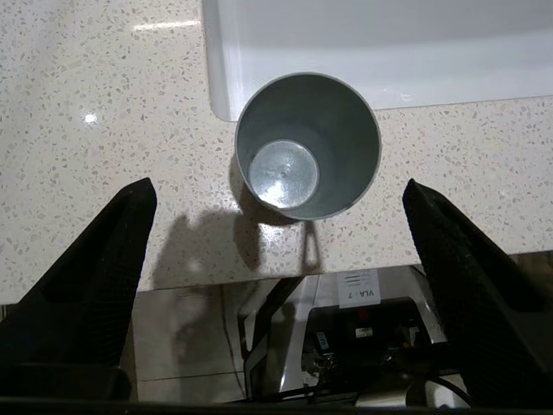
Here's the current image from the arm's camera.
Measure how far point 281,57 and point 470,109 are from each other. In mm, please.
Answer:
about 225 mm
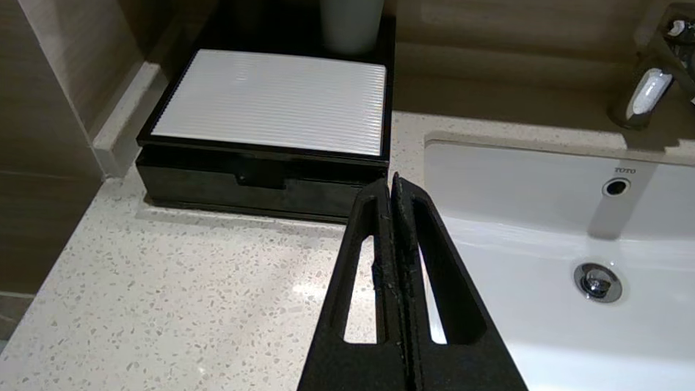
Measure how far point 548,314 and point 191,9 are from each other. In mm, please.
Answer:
about 565 mm
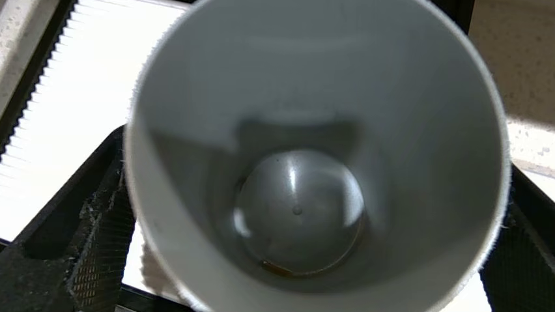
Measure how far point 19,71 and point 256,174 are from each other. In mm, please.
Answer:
about 210 mm
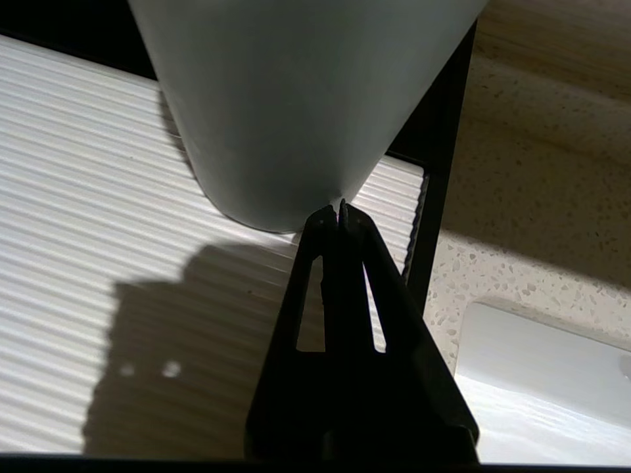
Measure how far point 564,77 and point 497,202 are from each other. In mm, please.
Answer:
about 71 mm
